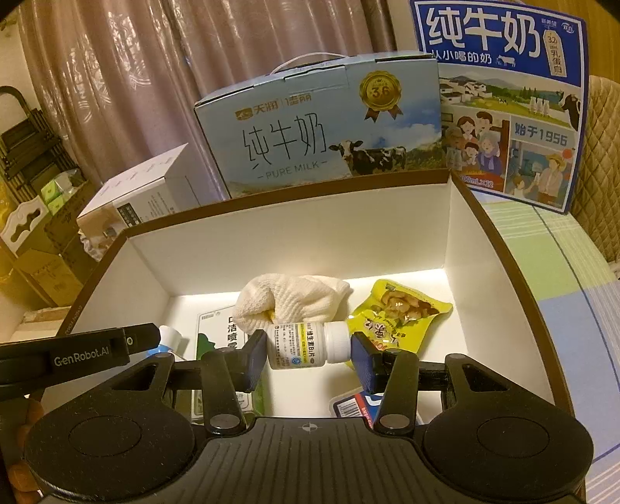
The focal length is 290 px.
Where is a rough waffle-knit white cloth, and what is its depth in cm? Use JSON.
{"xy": [287, 298], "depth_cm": 23.8}
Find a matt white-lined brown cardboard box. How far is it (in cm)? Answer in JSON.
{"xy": [418, 230], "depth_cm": 25.4}
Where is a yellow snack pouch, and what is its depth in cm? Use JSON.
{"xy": [395, 317], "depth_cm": 24.1}
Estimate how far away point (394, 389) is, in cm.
7.1
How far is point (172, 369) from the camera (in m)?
0.08
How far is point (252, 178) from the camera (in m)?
0.33
